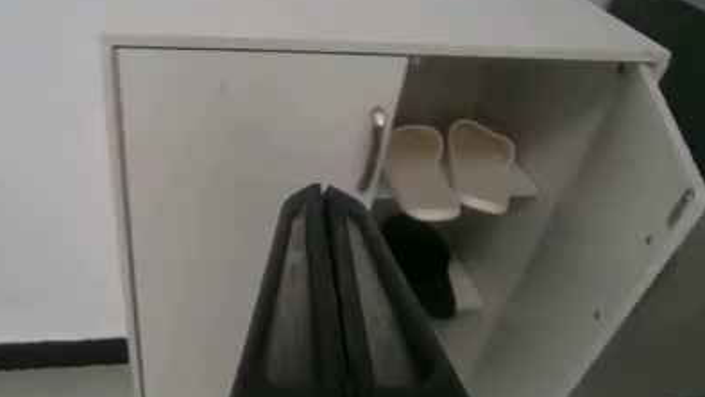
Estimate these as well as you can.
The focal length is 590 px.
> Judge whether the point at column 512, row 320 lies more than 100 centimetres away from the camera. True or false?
false
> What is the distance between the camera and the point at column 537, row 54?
51.6 centimetres
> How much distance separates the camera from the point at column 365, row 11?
51.6 centimetres
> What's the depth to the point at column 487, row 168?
69.3 centimetres
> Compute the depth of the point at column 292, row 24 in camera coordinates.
46.1 centimetres
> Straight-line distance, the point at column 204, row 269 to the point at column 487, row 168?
34.3 centimetres
